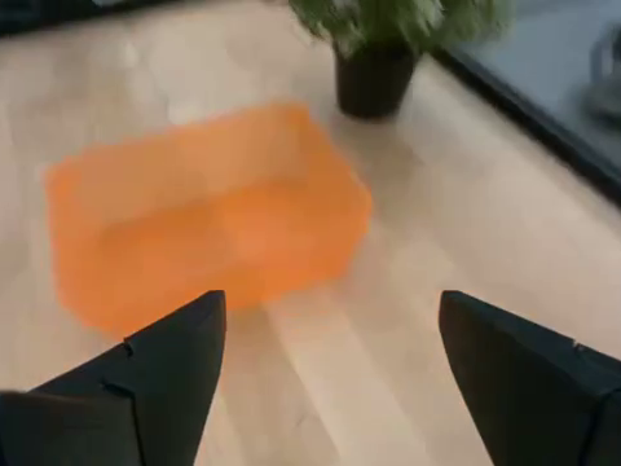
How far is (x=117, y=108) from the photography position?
406 millimetres

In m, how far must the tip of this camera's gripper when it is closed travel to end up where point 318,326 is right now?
0.17

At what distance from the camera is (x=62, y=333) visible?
0.26m

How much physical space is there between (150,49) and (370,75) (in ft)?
0.91

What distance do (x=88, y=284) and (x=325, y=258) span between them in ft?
0.55

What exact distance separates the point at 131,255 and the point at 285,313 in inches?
4.85

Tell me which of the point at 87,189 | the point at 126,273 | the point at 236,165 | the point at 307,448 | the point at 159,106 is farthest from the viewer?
the point at 159,106

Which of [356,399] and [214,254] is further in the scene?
[214,254]

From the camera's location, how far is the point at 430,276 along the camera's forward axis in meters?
0.30

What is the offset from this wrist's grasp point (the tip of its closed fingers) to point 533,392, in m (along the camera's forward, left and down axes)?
(-0.037, -0.033, 0.008)

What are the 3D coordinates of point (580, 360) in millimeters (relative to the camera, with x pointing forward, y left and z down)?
(69, -43, 21)

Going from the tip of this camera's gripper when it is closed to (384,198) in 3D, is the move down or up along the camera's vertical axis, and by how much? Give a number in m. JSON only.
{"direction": "up", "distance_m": 0.047}

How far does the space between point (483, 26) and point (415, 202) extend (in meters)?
0.13

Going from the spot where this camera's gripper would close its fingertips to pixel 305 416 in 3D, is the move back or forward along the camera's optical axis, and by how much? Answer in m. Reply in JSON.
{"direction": "forward", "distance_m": 0.131}

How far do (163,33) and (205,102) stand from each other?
156 millimetres

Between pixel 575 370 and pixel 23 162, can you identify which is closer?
pixel 575 370

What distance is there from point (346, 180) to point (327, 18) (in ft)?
0.41

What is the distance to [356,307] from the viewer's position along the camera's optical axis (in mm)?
286

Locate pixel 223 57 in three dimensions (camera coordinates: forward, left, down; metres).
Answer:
(0.471, 0.100, -0.200)

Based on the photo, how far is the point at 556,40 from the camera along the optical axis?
87.07 inches

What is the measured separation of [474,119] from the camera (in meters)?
0.42

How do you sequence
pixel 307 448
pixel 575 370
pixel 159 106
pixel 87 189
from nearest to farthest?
pixel 575 370, pixel 307 448, pixel 87 189, pixel 159 106

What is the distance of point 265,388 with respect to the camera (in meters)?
0.25

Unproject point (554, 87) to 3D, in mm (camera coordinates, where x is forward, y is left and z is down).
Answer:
(1911, -1089, -653)

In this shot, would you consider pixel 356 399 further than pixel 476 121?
No

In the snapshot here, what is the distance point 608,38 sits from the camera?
2152mm

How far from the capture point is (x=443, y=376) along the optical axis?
0.852 ft
